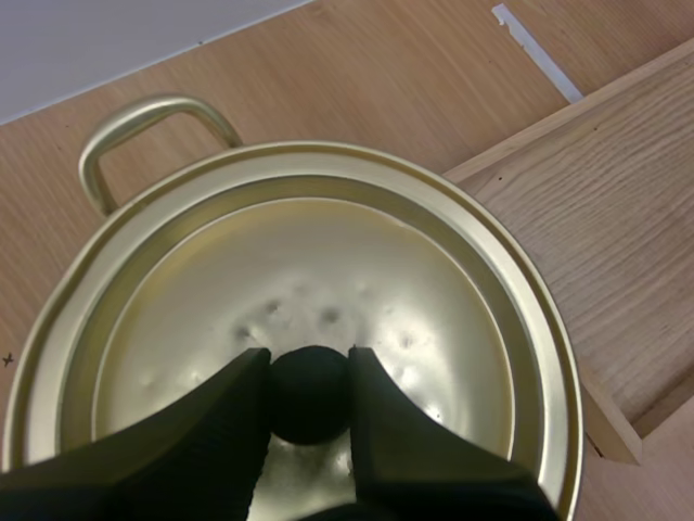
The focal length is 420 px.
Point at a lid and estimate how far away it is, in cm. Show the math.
Pixel: (280, 246)
Opposite edges: (52, 295), (567, 339)
Size in pixels = sqrt((567 - 52)^2 + (339 - 295)^2) = 517 px
Physical size: about 16.8 cm
Depth = focal length * physical size / size in pixels = 420 * 16.8 / 517 = 13.6 cm
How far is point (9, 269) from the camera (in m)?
0.20
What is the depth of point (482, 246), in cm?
15.3
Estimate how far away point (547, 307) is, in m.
0.15
